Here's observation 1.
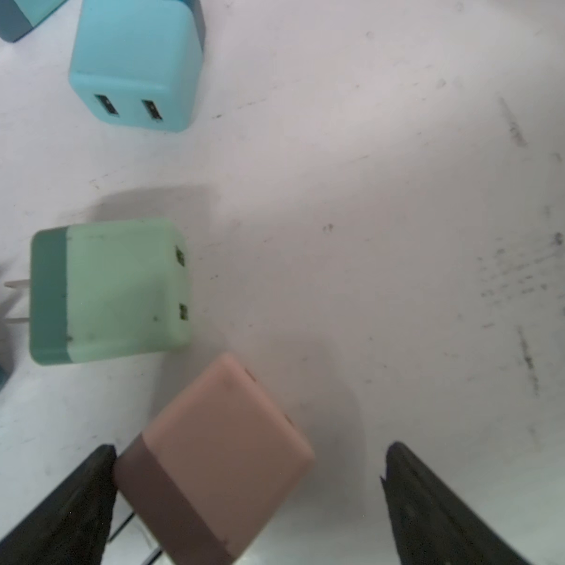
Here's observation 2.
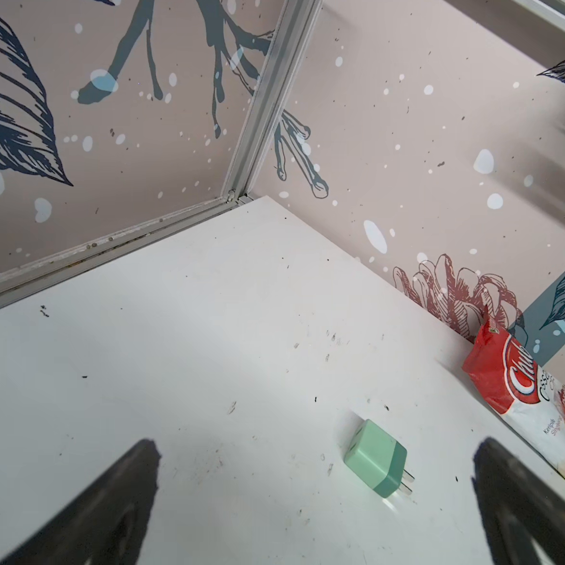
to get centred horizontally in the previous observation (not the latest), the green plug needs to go right.
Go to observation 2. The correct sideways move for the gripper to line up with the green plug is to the right.
